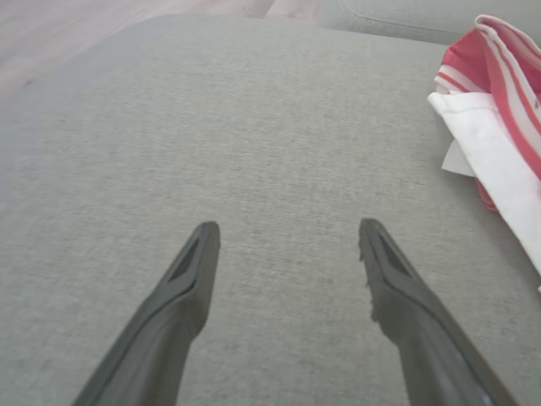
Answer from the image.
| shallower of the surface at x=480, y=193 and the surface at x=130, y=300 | the surface at x=130, y=300 |
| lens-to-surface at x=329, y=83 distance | 28.1 cm |
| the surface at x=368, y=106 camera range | 25.7 cm |
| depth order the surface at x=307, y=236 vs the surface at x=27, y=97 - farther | the surface at x=27, y=97 |
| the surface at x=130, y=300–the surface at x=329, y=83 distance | 21.4 cm |
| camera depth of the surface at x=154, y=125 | 23.9 cm |
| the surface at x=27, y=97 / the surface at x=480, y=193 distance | 32.9 cm |
